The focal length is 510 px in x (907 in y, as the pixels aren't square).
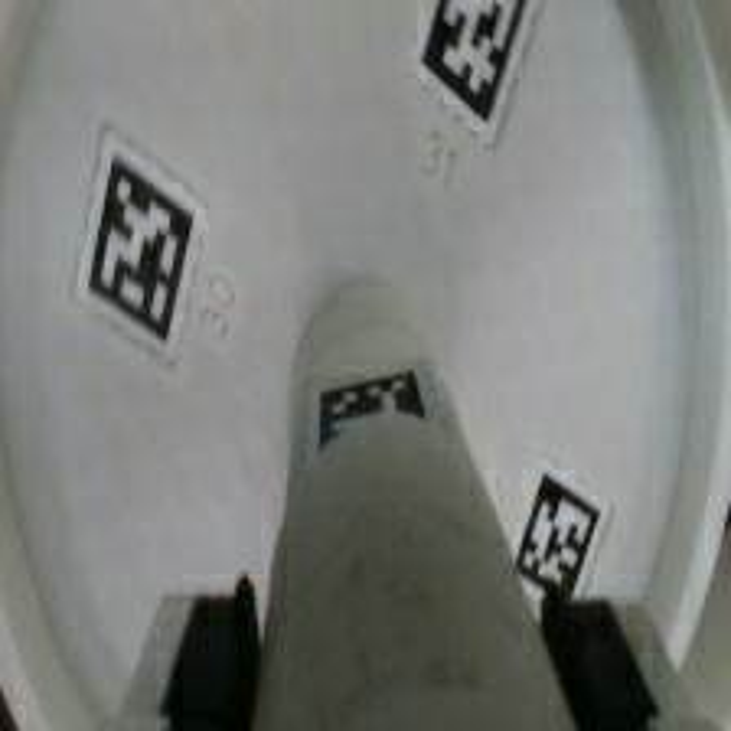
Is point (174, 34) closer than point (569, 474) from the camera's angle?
Yes

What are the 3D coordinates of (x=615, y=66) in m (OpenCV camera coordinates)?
(0.063, -0.043, 0.134)

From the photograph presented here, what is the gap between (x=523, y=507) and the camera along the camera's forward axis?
15.4 cm

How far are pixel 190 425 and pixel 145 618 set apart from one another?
3.6 cm

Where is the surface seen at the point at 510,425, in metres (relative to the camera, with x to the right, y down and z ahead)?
(0.041, 0.011, 0.149)

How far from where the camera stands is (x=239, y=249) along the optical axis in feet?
0.43

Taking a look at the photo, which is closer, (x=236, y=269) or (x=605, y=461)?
(x=236, y=269)

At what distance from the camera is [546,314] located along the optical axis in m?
0.14

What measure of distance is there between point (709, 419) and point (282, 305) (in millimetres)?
120

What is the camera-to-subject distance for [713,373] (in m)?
0.14

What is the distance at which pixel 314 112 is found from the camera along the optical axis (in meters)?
0.13

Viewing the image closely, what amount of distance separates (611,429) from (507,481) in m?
0.03

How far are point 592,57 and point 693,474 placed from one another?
2.91 inches

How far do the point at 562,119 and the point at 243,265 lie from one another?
0.282 ft

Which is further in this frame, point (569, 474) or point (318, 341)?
point (569, 474)

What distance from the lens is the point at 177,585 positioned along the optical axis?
147 mm

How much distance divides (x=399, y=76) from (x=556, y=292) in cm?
5.5

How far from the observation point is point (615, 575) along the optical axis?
6.32 inches

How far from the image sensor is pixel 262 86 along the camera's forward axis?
0.13 metres

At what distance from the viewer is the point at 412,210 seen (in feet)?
0.45

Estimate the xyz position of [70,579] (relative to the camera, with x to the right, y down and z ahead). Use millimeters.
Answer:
(-83, 34, 142)
